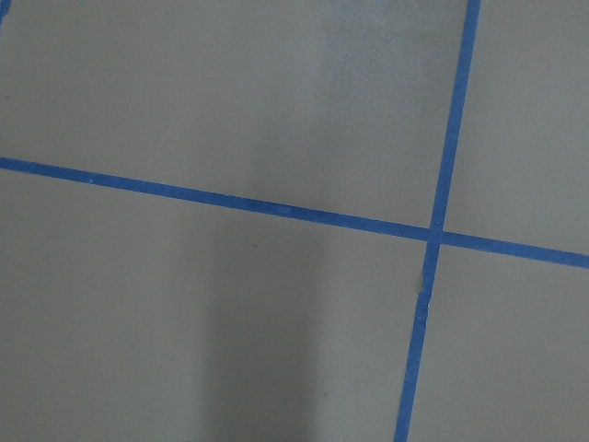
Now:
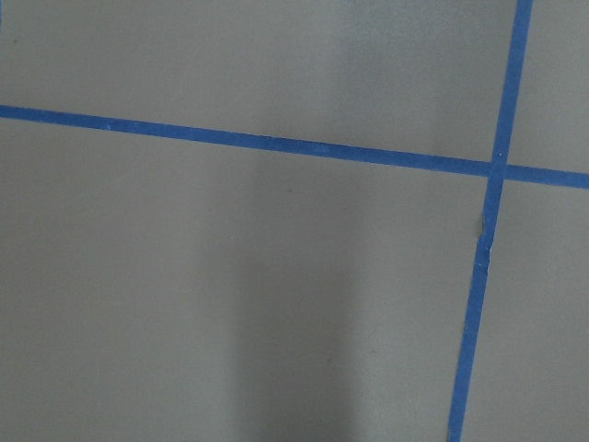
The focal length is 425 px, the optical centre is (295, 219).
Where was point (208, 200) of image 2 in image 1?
[180, 251]
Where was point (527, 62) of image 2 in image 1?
[460, 145]
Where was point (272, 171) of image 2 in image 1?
[240, 228]
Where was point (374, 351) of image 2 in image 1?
[325, 394]
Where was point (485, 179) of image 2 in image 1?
[424, 243]
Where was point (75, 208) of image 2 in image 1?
[54, 254]
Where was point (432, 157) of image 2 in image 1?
[379, 221]
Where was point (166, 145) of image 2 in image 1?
[143, 199]
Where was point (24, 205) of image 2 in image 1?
[4, 249]
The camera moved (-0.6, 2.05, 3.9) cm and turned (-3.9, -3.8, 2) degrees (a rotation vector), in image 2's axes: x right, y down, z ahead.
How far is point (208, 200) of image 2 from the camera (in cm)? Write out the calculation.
In image 1: (180, 251)
Lens distortion: small
Without the rotation = (180, 251) rotated by (3.9, 3.8, -2) degrees = (211, 225)
Parallax in y = 225 - 200 = 25 px
Pixels from centre = 225 - 219 = 6 px
Depth = (focal length × move down - pixels from centre × move ahead) / parallax = (425 × 2.05 - 6 × 3.9) / 25 = (871.25 - 23.4) / 25 = 847.85 / 25 = 33.9 cm
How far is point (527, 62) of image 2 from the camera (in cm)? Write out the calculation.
In image 1: (460, 145)
Lens distortion: small
Without the rotation = (460, 145) rotated by (3.9, 3.8, -2) degrees = (493, 106)
Parallax in y = 106 - 62 = 44 px
Pixels from centre = 106 - 219 = -113 px
Depth = (focal length × move down - pixels from centre × move ahead) / parallax = (425 × 2.05 - (-113) × 3.9) / 44 = (871.25 - (-440.7)) / 44 = 1311.95 / 44 = 29.8 cm
